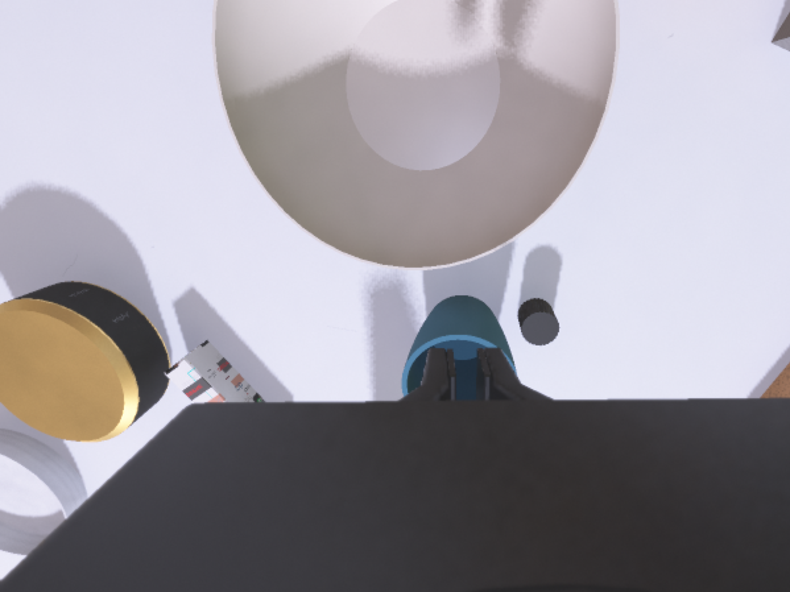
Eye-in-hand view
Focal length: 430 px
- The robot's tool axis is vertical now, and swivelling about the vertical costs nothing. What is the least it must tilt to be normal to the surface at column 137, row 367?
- 89 degrees
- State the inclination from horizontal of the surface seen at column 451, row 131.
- 0 degrees
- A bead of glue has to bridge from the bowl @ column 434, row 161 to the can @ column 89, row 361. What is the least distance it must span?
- 0.123 m
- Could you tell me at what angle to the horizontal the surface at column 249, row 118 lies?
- 67 degrees
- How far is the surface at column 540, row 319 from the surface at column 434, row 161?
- 0.085 m
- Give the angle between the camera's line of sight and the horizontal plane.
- 67 degrees
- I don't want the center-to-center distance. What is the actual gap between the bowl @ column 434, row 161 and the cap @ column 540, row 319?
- 0.049 m
